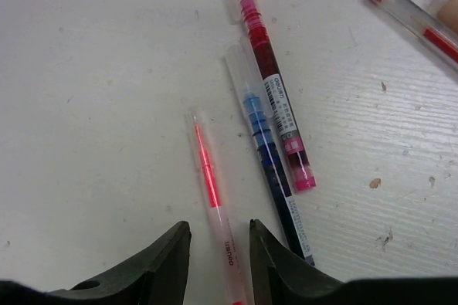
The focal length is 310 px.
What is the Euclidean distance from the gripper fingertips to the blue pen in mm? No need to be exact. Something like 86 millimeters.
